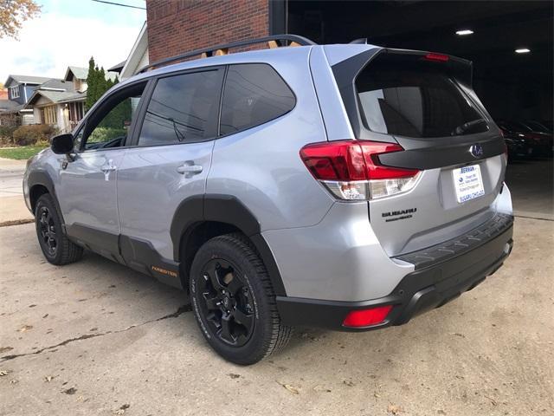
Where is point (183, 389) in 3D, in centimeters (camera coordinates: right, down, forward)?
(-53, 104, 266)

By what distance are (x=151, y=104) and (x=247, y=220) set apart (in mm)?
1485

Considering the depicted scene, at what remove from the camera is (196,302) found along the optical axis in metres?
3.06

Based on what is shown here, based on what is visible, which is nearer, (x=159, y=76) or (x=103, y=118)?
(x=159, y=76)

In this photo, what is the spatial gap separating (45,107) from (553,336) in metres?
47.9

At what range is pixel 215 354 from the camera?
9.99 feet

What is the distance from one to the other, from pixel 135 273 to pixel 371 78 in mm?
3305

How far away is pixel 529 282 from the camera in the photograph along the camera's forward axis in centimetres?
414

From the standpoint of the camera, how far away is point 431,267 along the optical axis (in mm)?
2322

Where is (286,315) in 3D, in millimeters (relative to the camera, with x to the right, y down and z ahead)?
(54, 580, 2494)

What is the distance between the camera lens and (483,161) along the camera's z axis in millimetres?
2820

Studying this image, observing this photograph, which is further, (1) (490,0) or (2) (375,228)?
(1) (490,0)

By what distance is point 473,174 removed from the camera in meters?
2.73

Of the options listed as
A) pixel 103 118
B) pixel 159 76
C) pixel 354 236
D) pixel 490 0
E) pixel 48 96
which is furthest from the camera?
pixel 48 96

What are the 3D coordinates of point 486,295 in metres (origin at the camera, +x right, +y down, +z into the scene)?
(1.75, 0.73, 3.86)

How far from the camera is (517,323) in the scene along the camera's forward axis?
335 centimetres

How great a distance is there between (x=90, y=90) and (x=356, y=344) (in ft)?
86.8

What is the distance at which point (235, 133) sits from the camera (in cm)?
273

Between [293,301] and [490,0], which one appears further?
[490,0]

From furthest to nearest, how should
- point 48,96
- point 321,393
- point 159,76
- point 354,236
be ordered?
point 48,96 > point 159,76 > point 321,393 > point 354,236

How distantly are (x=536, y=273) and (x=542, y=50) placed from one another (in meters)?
16.4

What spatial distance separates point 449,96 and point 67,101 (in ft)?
127

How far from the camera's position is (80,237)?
425 cm
